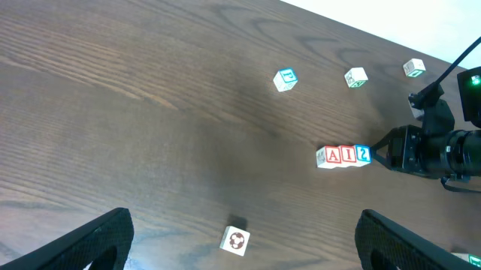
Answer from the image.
Operator: To place the block at (x=236, y=236) at the cube at (x=413, y=67), which direction across the image would it travel, left or right?
Robot: Right
Operator: Quick one: the block at (x=236, y=236) wider than 2 cm?
Robot: Yes
Operator: With respect to the cube at (x=413, y=67), where is the block at (x=236, y=236) in depth from the camera: closer or farther?
Robot: Closer
